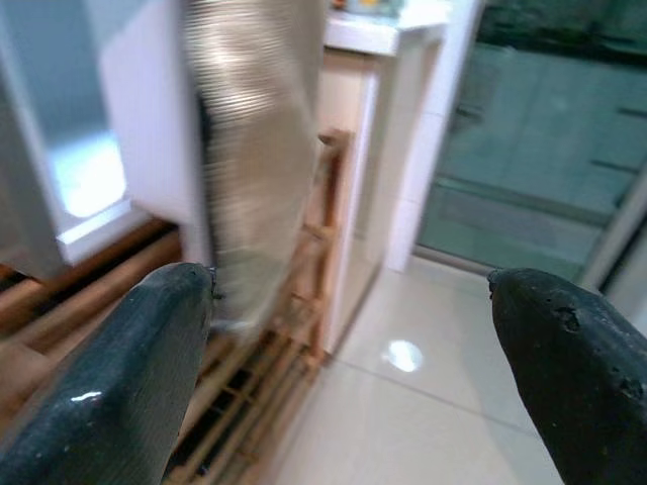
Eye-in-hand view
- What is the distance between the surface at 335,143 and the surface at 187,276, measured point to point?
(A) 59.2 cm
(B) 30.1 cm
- (A)
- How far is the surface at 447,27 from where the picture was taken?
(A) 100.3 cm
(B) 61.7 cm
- (A)
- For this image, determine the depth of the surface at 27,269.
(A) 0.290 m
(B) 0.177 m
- (A)
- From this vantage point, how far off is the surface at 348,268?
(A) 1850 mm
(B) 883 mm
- (B)
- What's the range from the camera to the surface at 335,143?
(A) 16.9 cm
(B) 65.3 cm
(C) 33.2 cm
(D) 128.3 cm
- (B)
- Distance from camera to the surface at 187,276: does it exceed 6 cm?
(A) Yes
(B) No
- (A)
